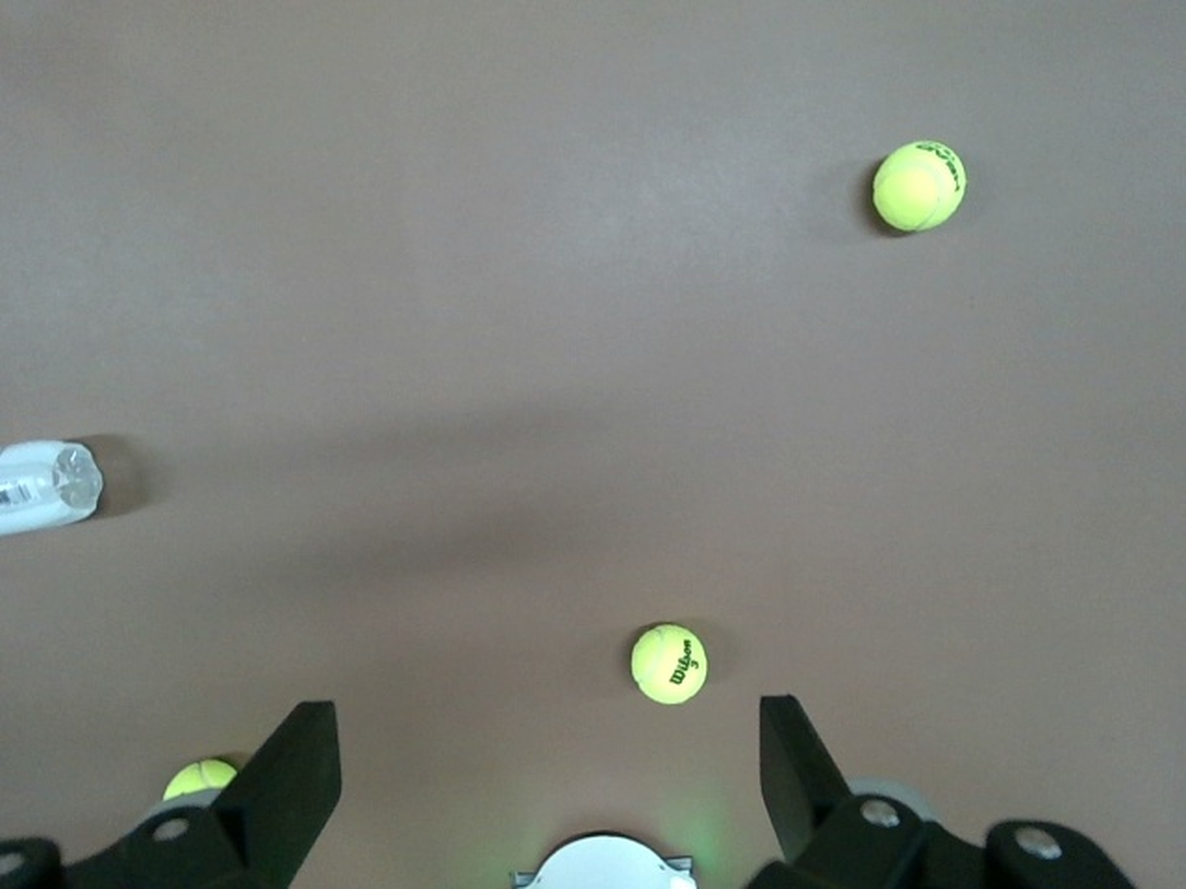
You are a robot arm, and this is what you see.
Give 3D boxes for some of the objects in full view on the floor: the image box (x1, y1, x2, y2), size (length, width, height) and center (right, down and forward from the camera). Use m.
1. yellow tennis ball: [873, 141, 967, 232]; [0.062, 0.061, 0.060]; [0.250, -0.203, 0.565] m
2. yellow tennis ball: [632, 624, 708, 704]; [0.066, 0.055, 0.064]; [0.067, 0.193, 0.650] m

